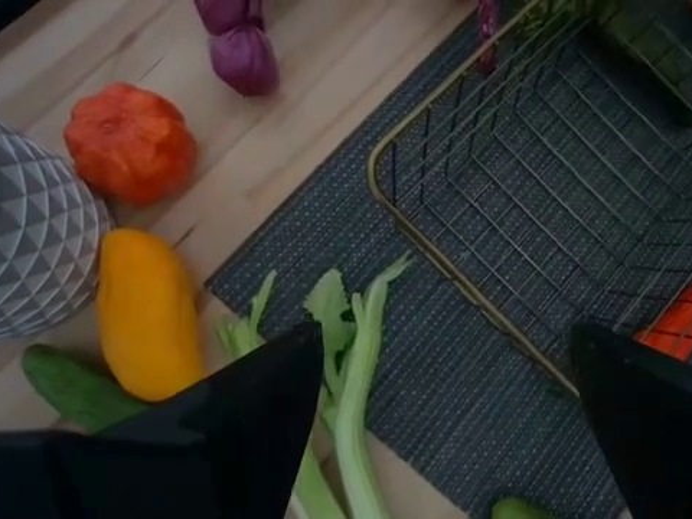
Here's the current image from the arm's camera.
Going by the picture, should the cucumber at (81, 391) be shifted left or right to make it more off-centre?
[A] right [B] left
[B] left

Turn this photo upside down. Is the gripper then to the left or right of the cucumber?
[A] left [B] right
[A] left

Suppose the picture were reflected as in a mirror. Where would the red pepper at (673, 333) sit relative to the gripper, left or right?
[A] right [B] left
[B] left

